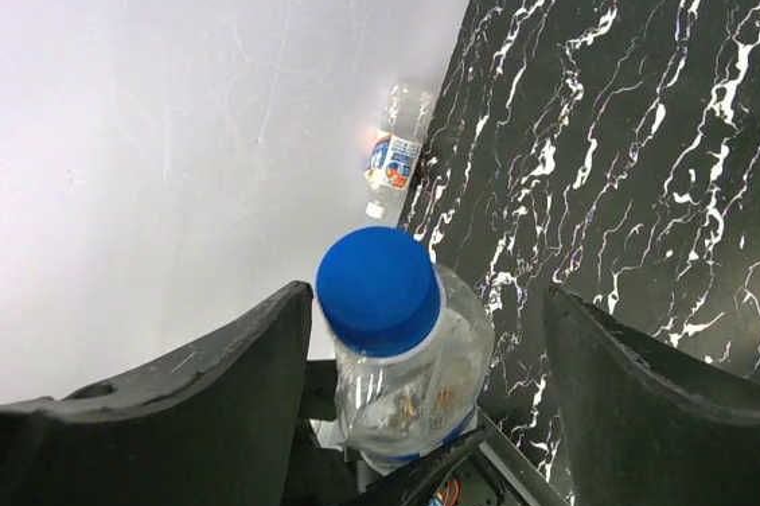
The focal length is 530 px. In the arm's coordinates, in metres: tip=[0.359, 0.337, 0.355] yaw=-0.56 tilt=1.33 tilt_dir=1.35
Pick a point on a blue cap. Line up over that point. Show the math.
Blue cap: at (378, 287)
Going straight down, the gripper lands at: (429, 297)
Offset right in the image ≈ 0.012 m (as if seen from straight overhead; perspective puts the point's pixel left of the landing spot)
Offset up in the image ≈ -0.001 m
Image right, in the arm's axes = (cos(yaw), sin(yaw)) = (cos(-0.56), sin(-0.56)) = (0.847, -0.531)
Image up, in the arm's axes = (-sin(yaw), cos(yaw)) = (0.531, 0.847)
Move = offset right × image right + offset up × image up = 0.012 × (0.847, -0.531) + (-0.001) × (0.531, 0.847) = (0.010, -0.007) m
New position = tip + move = (0.359, 0.337) + (0.010, -0.007) = (0.369, 0.330) m
Distance to move = √(0.010² + (-0.007)²) = 0.012 m
Lined up before the move (within 0.02 m)? 0.012 < 0.02, so yes
